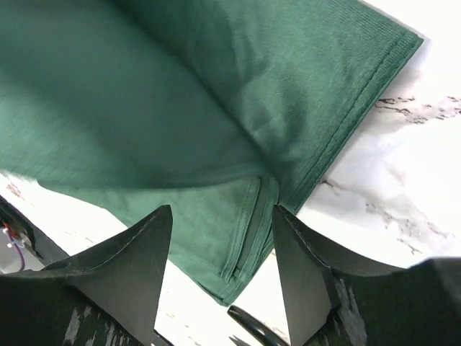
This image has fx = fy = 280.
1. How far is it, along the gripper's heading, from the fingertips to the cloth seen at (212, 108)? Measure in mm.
about 41 mm
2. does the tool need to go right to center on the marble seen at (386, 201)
yes
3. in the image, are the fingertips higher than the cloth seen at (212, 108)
no
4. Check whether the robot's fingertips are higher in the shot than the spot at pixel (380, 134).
no
